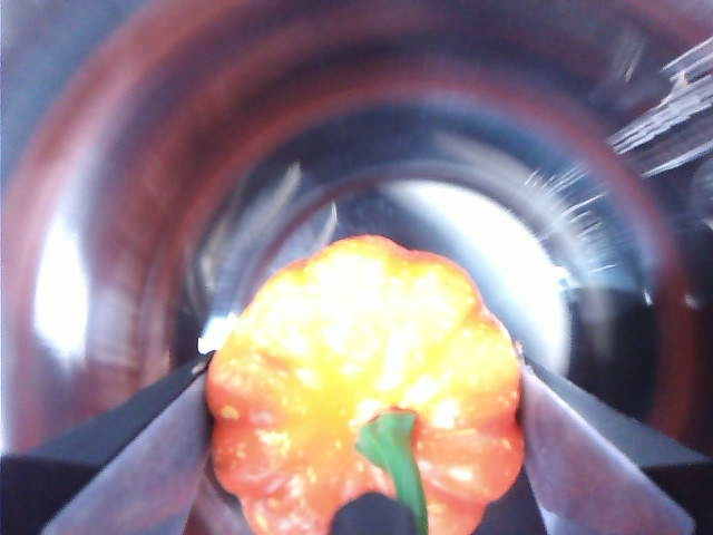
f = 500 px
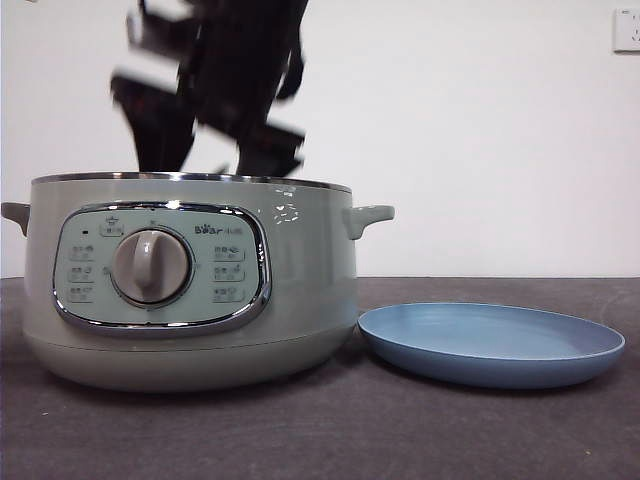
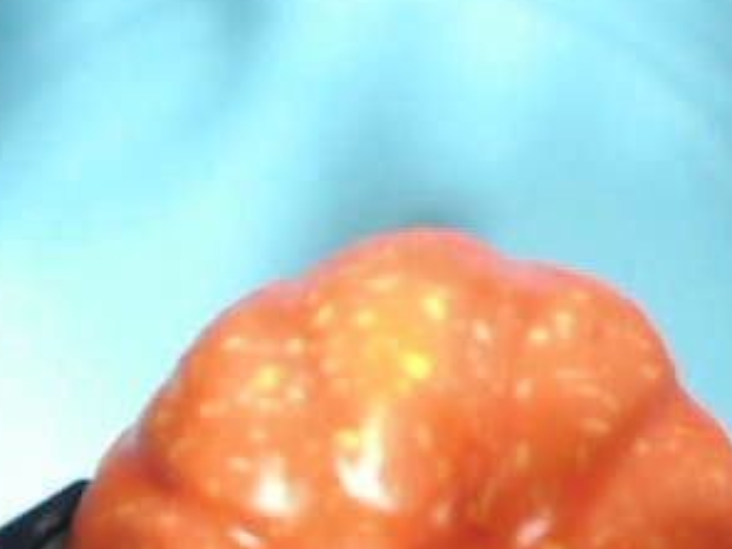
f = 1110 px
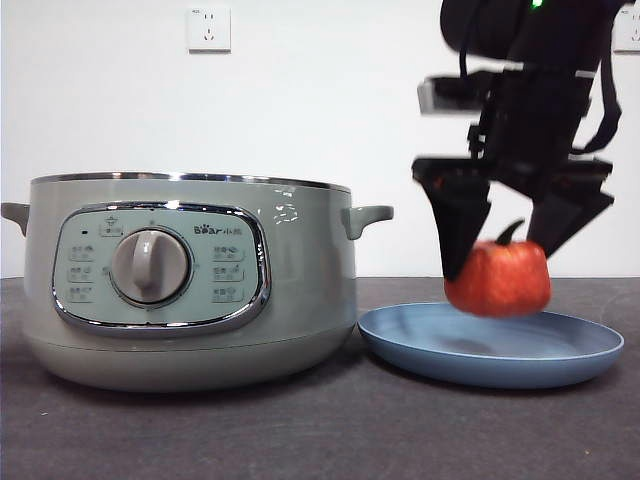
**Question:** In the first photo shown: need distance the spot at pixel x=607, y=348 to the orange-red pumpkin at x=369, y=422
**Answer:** 5.5 inches.

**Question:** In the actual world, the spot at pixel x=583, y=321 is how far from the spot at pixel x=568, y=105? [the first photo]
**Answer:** 3.5 inches.

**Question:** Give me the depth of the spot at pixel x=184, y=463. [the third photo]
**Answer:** 4.1 inches.

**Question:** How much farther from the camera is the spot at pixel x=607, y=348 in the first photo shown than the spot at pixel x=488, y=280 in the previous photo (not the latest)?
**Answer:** 3.6 inches.

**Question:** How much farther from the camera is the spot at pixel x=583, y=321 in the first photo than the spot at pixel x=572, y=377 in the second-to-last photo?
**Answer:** 4.0 inches.

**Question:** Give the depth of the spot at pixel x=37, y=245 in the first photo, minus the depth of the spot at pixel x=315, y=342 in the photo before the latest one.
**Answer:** 1.4 inches.

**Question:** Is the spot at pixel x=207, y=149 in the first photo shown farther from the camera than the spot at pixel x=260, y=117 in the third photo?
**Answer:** No.

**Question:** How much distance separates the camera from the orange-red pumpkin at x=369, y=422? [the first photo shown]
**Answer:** 4.1 inches.

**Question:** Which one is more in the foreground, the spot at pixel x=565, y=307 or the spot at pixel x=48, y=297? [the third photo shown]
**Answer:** The spot at pixel x=565, y=307.

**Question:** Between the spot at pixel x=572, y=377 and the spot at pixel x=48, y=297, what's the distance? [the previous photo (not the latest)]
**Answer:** 4.8 inches.

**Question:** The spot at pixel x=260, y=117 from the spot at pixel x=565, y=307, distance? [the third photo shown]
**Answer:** 4.2 inches.

